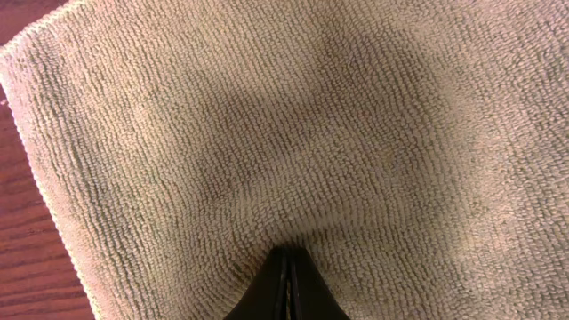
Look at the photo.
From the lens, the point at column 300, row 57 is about 4 inches away.
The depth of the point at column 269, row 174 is 4 inches.
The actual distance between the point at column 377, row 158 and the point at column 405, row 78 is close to 1 inch.
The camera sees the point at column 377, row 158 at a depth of 4 inches.
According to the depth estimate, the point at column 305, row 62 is 4 inches from the camera.
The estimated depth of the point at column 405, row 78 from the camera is 4 inches.
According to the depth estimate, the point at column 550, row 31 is 3 inches from the camera.
